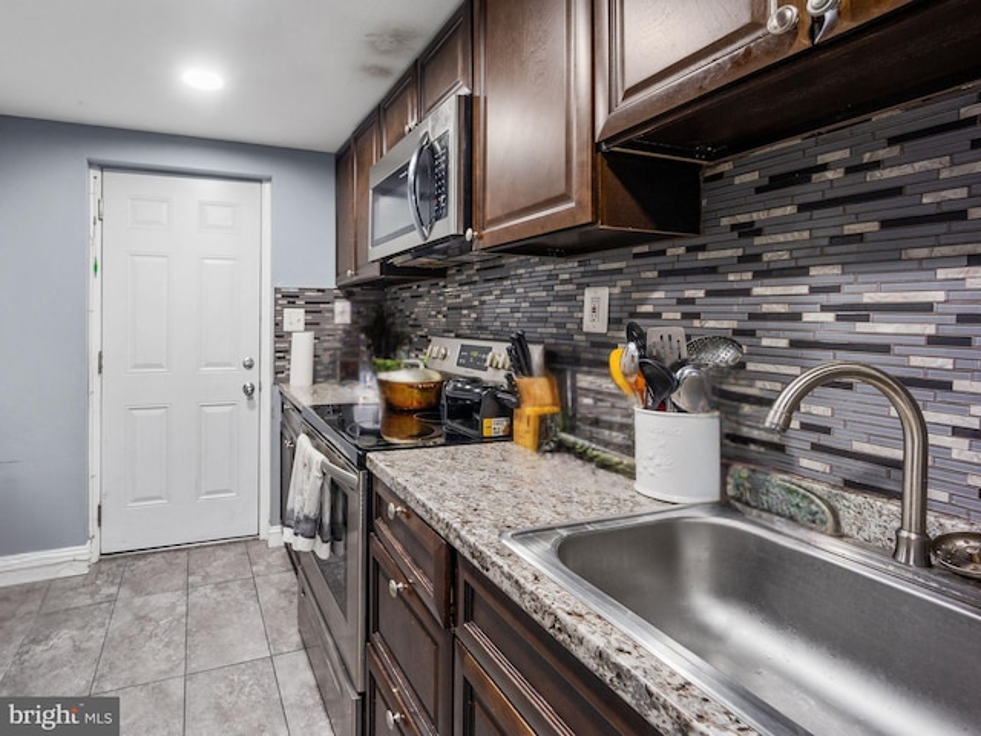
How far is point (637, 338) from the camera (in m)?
1.248
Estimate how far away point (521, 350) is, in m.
1.662
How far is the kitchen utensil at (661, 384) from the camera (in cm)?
116.3
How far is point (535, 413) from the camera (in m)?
1.644
